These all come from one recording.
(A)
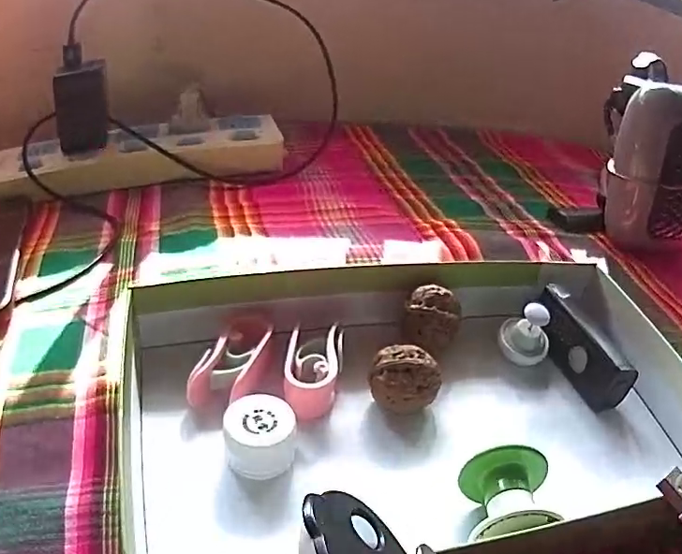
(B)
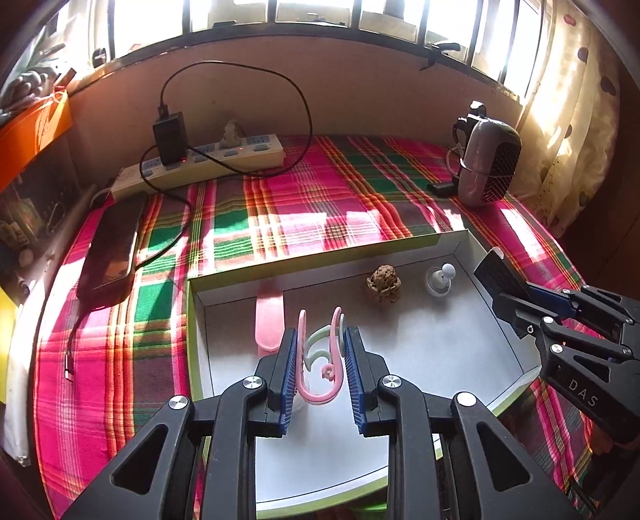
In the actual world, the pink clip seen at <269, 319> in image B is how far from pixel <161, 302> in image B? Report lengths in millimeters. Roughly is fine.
Close to 101 mm.
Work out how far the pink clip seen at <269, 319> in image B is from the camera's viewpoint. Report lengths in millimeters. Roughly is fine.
Estimated at 144 mm.
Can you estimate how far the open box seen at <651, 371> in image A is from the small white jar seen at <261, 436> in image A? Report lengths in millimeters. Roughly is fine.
They're about 190 mm apart.
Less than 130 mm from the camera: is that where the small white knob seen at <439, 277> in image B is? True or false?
False.
